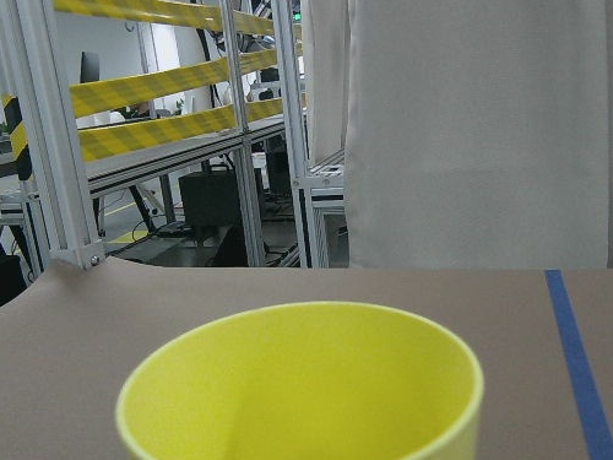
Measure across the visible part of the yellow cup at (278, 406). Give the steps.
Real size ≈ 7.3 cm
Endpoints: (117, 406), (478, 406)
Apparent size = 478 − 117 = 361 px
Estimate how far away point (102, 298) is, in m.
0.45
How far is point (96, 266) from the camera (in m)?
0.51
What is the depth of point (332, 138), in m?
1.28
